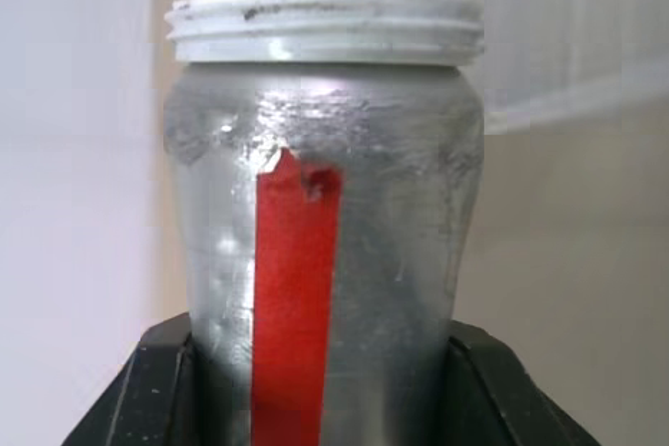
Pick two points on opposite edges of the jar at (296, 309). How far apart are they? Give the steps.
Actual span ≈ 3.6 cm
Edges: (189, 309), (451, 309)
Span in the image = 451 − 189 = 262 px
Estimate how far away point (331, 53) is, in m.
0.06
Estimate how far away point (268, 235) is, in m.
0.07
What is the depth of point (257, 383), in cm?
7.4
